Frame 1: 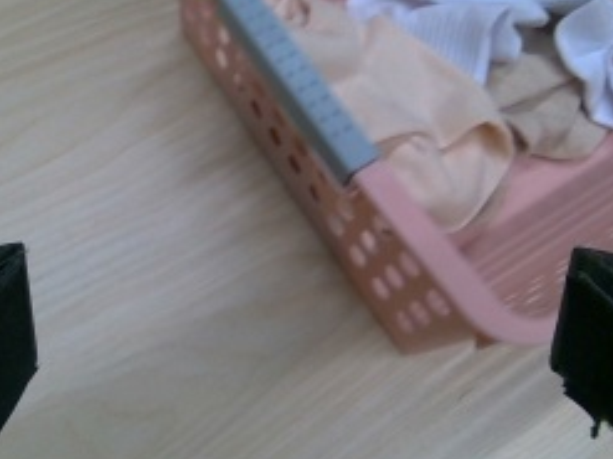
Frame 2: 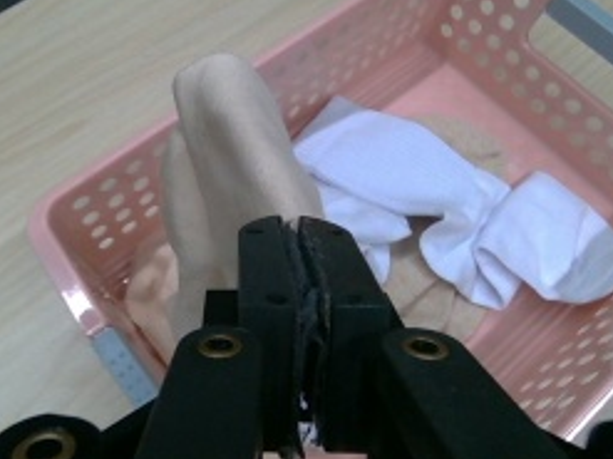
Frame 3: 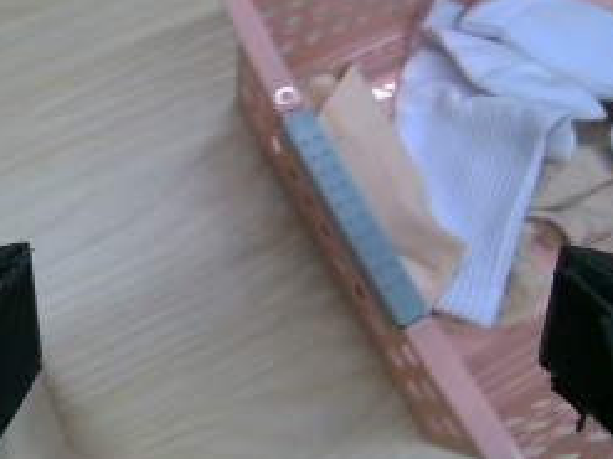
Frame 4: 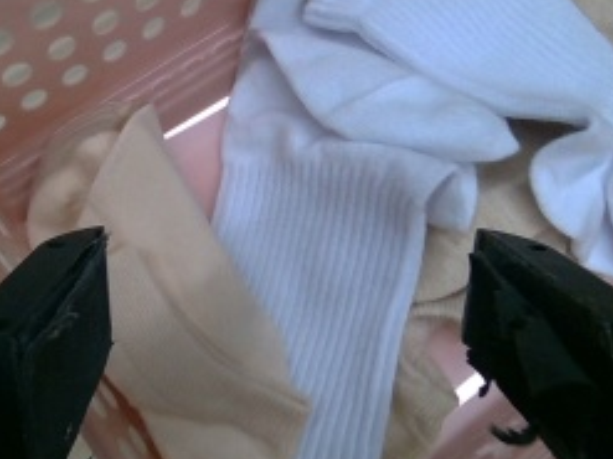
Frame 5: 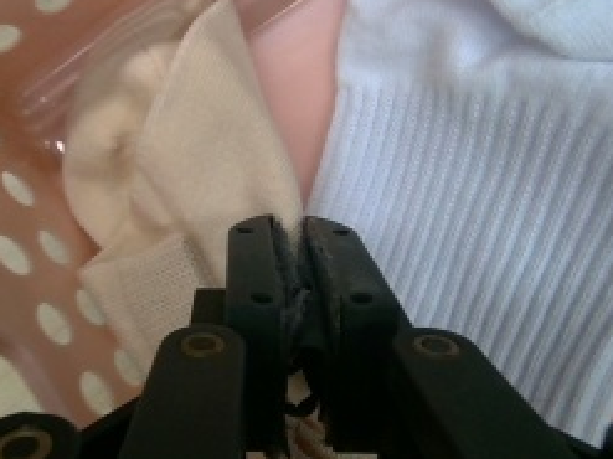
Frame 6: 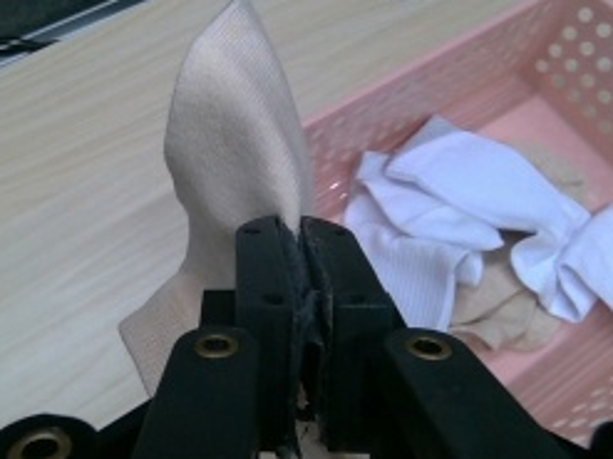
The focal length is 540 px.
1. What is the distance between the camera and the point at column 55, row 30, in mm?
Close to 1165 millimeters.
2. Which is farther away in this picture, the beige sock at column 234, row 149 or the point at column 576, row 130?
The point at column 576, row 130 is more distant.
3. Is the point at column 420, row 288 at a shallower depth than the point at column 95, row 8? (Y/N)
Y
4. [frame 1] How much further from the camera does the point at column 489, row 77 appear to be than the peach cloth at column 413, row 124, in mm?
The point at column 489, row 77 is 39 millimeters farther back.
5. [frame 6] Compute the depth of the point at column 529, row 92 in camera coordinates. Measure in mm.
Estimated at 419 millimeters.
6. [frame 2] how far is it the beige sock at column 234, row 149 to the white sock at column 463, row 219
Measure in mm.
Roughly 177 millimeters in a straight line.
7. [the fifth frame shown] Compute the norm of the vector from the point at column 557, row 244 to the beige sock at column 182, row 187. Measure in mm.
Close to 70 millimeters.
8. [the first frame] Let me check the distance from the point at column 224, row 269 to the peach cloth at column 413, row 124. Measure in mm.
I get 95 millimeters.
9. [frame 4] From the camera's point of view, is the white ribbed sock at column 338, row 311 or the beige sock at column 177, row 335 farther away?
The white ribbed sock is further away.
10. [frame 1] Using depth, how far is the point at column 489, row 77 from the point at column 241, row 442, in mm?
approx 192 millimeters
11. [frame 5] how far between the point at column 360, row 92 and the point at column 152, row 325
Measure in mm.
Best guess: 68 millimeters.
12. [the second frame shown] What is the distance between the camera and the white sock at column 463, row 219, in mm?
I'd estimate 293 millimeters.
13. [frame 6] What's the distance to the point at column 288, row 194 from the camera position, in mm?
It's roughly 132 millimeters from the lens.
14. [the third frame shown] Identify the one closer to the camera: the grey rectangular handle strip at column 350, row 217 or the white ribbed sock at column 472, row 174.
The grey rectangular handle strip is the nearer one.
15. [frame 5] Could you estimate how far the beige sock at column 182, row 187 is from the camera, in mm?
Close to 105 millimeters.
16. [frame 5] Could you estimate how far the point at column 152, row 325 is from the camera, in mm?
108 millimeters from the camera.
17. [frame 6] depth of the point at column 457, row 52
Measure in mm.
It's roughly 334 millimeters from the lens.
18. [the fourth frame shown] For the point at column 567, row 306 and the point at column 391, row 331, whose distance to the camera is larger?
Farther: the point at column 391, row 331
